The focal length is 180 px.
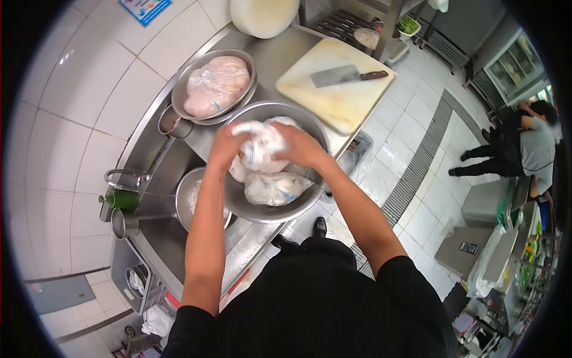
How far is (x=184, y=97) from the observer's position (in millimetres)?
586

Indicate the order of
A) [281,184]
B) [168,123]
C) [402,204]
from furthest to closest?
[402,204] > [168,123] > [281,184]

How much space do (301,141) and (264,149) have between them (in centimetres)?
9.3

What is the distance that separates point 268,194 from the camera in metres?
0.539

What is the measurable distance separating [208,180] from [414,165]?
1.642 meters

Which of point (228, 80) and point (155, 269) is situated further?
point (155, 269)

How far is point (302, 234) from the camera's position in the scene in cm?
141.1

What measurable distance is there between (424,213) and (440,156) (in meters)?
0.585

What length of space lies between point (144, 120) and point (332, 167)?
74.7 centimetres

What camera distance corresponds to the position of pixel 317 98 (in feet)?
1.912

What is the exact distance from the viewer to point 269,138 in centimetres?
42.9

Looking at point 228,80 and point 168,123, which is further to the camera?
point 168,123

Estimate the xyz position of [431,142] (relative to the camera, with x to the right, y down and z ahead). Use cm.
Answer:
(143.0, -41.9, 136.5)

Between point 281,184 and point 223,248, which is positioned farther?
point 281,184

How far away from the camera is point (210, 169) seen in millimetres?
357

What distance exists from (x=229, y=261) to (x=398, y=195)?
1.383m

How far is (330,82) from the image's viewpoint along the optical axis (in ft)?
1.938

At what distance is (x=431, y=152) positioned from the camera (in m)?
1.352

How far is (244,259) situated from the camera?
60.5cm

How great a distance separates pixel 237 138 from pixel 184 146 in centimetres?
61.3

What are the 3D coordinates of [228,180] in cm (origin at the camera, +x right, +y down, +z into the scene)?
(-19.3, -1.4, 58.9)

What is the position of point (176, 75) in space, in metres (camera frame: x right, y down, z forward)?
(-0.462, -0.456, 0.563)

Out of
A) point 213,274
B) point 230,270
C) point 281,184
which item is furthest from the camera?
point 230,270
